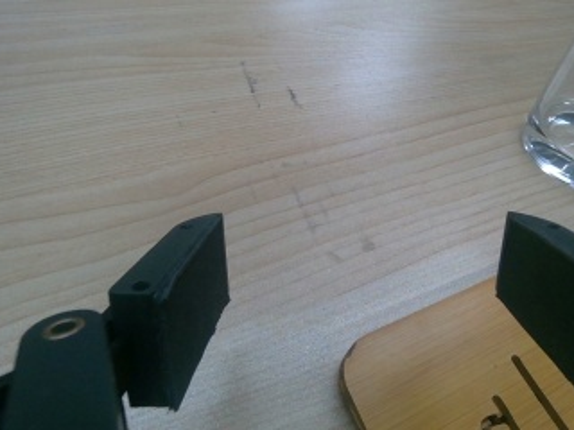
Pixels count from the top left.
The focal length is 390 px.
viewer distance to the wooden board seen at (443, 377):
0.124m
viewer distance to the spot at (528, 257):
0.075m
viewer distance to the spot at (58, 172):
0.184m
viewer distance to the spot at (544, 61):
0.257m
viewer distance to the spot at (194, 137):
0.200m
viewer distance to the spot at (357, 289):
0.156m
